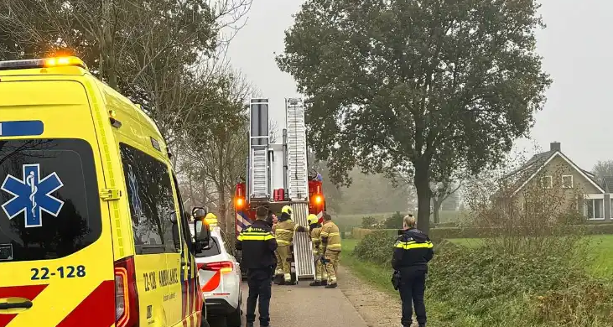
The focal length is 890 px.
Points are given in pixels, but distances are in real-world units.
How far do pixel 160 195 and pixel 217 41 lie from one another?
18.5 metres

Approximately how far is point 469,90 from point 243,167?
11094mm

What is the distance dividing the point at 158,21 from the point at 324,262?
24.7ft

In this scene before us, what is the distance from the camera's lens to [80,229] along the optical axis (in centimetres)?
507

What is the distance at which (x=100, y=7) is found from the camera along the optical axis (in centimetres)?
1817

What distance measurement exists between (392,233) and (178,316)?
89.7 ft

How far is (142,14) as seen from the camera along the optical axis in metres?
21.0

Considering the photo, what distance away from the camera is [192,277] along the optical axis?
7.77 meters

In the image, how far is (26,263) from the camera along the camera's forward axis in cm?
502

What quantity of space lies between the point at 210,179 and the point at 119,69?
20080 millimetres

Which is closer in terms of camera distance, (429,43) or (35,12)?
(35,12)

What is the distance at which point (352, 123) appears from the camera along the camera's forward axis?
4277 cm

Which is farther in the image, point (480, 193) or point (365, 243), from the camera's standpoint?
point (365, 243)

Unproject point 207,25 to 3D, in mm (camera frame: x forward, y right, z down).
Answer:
(24487, -2735, -3817)

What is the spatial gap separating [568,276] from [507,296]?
3.45 feet

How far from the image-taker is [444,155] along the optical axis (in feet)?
139

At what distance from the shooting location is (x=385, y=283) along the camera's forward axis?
71.4ft

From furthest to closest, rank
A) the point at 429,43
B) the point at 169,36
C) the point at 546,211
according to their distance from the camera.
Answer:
the point at 429,43
the point at 169,36
the point at 546,211

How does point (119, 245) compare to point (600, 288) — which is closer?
point (119, 245)

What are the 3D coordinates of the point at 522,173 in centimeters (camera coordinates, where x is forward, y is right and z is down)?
(1938, 459, 20)

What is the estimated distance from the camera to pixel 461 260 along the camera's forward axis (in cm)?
1871

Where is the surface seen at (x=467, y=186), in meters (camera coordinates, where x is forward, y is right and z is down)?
(22.47, 3.97, 0.57)

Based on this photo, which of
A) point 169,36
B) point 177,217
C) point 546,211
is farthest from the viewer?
point 169,36
